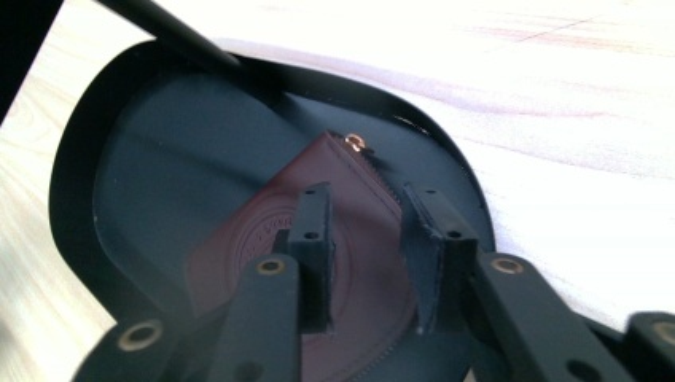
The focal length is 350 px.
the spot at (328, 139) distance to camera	13.7 centimeters
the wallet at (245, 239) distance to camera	14.7 centimeters
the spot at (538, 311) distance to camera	5.5 centimeters
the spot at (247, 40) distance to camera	22.6 centimeters
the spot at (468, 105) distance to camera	15.1 centimeters
